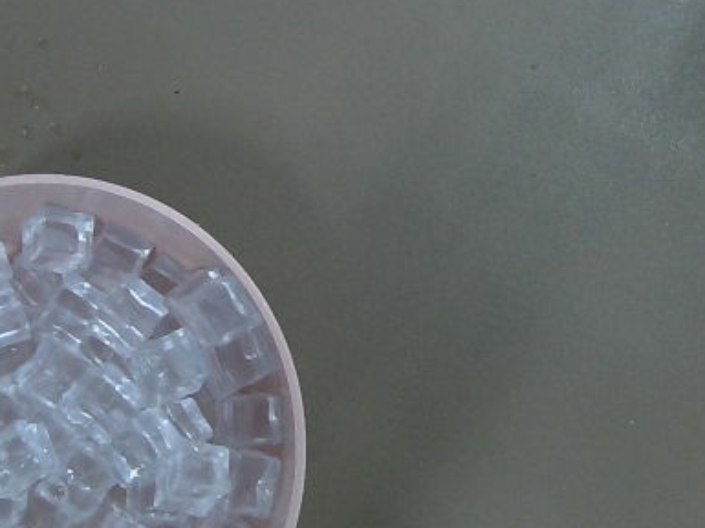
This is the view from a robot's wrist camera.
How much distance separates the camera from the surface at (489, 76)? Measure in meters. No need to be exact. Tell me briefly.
0.41 m from the camera.

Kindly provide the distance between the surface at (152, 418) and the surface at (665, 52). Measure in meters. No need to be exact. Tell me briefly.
Somewhere around 0.29 m.

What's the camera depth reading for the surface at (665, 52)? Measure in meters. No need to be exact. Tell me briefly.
Its depth is about 0.40 m.

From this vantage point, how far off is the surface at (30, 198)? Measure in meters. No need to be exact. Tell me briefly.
I'd say 0.33 m.

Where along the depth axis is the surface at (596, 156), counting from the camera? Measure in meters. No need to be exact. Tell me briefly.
0.40 m.

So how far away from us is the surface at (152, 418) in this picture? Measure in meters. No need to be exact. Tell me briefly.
It's about 0.34 m away.

